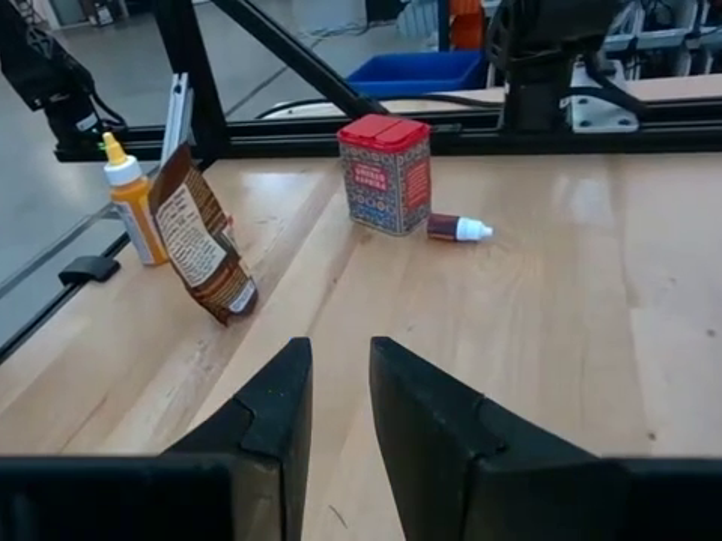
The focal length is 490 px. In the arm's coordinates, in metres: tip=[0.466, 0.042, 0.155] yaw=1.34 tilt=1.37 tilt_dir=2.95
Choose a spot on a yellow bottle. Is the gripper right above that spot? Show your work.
Yellow bottle: pixel (125, 202)
Going straight down, the gripper lands: below the picture
Error right in the picture ≈ -0.164 m
Error up in the picture ≈ 0.291 m
Picture right, in the arm's axes = (cos(yaw), sin(yaw)) = (cos(1.34), sin(1.34)) = (0.229, 0.973)
Picture up, in the arm's axes = (-sin(yaw), cos(yaw)) = (-0.973, 0.229)
Move = error right × picture right + error up × picture up = -0.164 × (0.229, 0.973) + 0.291 × (-0.973, 0.229) = (-0.321, -0.093) m
Goal = tip + move = (0.466, 0.042) + (-0.321, -0.093) = (0.145, -0.051) m
Length of the move = √((-0.321)² + (-0.093)²) = 0.334 m
Lined up (within 0.02 m)? 0.334 ≥ 0.02, so no
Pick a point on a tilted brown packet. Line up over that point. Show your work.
Tilted brown packet: pixel (199, 236)
Going straight down, the gripper lands: below the picture
Error right in the picture ≈ -0.088 m
Error up in the picture ≈ 0.213 m
Picture right, in the arm's axes = (cos(yaw), sin(yaw)) = (cos(1.34), sin(1.34)) = (0.229, 0.973)
Picture up, in the arm's axes = (-sin(yaw), cos(yaw)) = (-0.973, 0.229)
Move = error right × picture right + error up × picture up = -0.088 × (0.229, 0.973) + 0.213 × (-0.973, 0.229) = (-0.227, -0.037) m
Goal = tip + move = (0.466, 0.042) + (-0.227, -0.037) = (0.239, 0.005) m
Length of the move = √((-0.227)² + (-0.037)²) = 0.230 m
Lined up already (within 0.02 m)? 0.230 ≥ 0.02, so no
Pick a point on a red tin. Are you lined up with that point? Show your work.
Red tin: pixel (385, 173)
Going straight down, the gripper lands: below the picture
Error right in the picture ≈ 0.050 m
Error up in the picture ≈ 0.279 m
Picture right, in the arm's axes = (cos(yaw), sin(yaw)) = (cos(1.34), sin(1.34)) = (0.229, 0.973)
Picture up, in the arm's axes = (-sin(yaw), cos(yaw)) = (-0.973, 0.229)
Move = error right × picture right + error up × picture up = 0.050 × (0.229, 0.973) + 0.279 × (-0.973, 0.229) = (-0.260, 0.113) m
Goal = tip + move = (0.466, 0.042) + (-0.260, 0.113) = (0.206, 0.155) m
Length of the move = √((-0.260)² + 0.113²) = 0.283 m
Lined up (within 0.02 m)? 0.283 ≥ 0.02, so no
